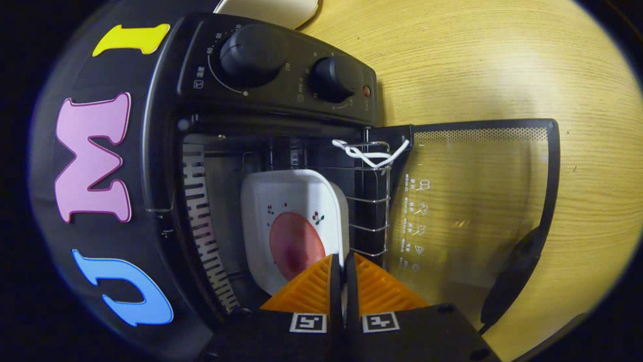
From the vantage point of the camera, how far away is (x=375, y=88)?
185mm

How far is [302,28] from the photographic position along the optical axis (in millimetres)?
275

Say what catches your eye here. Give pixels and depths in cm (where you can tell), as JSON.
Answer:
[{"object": "wire rack", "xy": [370, 208]}, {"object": "black toaster oven", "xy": [274, 67], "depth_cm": 10.3}, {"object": "white square plate", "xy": [288, 201], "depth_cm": 18.8}, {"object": "table", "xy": [478, 44], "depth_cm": 11.6}, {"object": "white cord", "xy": [370, 155]}]

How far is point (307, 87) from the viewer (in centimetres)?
13.3

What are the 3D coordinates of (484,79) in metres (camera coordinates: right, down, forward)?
(0.139, -0.100, 0.125)

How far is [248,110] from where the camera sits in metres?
0.111

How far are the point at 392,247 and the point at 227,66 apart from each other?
23.7 centimetres

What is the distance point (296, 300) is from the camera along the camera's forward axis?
0.092m

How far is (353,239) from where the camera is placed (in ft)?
0.601

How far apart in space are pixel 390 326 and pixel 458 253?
6.01 inches

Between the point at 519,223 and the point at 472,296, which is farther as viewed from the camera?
the point at 472,296

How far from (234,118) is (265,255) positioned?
176 millimetres

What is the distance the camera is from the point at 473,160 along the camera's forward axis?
5.85 inches

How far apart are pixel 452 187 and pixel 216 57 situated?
0.208m

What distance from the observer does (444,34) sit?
13.6cm

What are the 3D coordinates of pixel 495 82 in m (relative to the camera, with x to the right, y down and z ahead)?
(0.146, -0.096, 0.118)

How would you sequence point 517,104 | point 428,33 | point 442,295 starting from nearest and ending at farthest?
point 517,104 < point 428,33 < point 442,295

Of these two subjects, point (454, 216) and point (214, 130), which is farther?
point (454, 216)
